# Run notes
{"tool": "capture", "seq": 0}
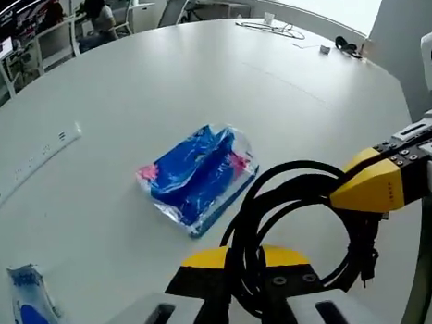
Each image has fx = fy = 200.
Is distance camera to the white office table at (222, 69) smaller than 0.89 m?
yes

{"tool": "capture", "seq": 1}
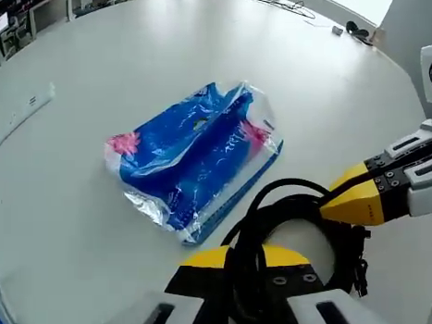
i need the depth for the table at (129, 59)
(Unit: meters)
0.252 m

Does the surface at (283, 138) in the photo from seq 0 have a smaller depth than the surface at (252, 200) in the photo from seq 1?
no

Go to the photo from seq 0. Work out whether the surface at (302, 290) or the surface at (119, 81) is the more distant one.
the surface at (119, 81)

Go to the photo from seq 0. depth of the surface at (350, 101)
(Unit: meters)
0.426 m

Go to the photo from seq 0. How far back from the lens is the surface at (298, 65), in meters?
0.545 m

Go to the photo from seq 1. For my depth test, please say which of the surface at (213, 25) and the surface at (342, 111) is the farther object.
the surface at (213, 25)

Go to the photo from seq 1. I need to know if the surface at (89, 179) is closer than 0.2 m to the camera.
yes

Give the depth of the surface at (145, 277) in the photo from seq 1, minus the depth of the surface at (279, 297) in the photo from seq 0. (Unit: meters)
0.051 m

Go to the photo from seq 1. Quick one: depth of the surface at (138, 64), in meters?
0.245 m

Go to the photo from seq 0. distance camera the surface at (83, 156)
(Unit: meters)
0.258 m

